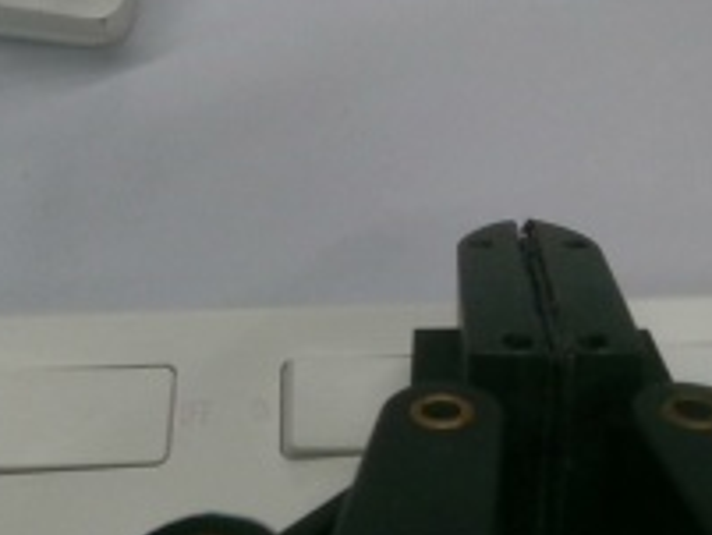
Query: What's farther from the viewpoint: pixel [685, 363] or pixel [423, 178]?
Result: That would be pixel [423, 178].
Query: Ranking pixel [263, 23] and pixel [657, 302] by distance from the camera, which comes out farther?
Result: Pixel [263, 23] is more distant.
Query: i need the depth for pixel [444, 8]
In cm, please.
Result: Depth: 18.2 centimetres.
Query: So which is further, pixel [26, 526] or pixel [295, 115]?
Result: Pixel [295, 115], I'd say.
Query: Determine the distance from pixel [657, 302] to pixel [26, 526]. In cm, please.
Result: That's roughly 9.3 centimetres.
